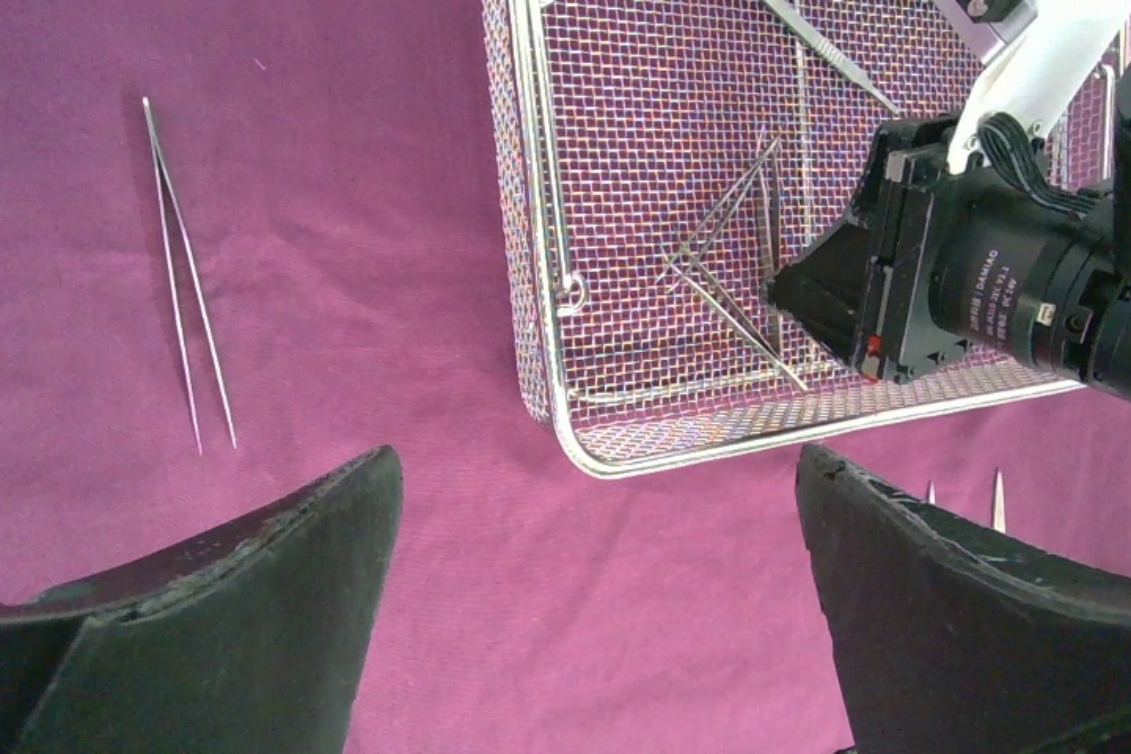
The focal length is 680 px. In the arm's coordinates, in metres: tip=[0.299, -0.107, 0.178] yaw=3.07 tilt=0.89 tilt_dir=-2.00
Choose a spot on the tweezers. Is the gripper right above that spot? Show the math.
Tweezers: at (159, 161)
Spot straight below the gripper: (453, 399)
Offset right in the picture ≈ -0.109 m
Offset up in the picture ≈ 0.093 m
Picture right, in the arm's axes = (cos(yaw), sin(yaw)) = (cos(3.07), sin(3.07)) = (-0.997, 0.072)
Picture up, in the arm's axes = (-sin(yaw), cos(yaw)) = (-0.072, -0.997)
Move = offset right × picture right + offset up × picture up = -0.109 × (-0.997, 0.072) + 0.093 × (-0.072, -0.997) = (0.102, -0.101) m
Target = tip + move = (0.299, -0.107) + (0.102, -0.101) = (0.401, -0.208) m
Distance to move = √(0.102² + (-0.101)²) = 0.144 m
Lined up (within 0.02 m)? 0.144 ≥ 0.02, so no
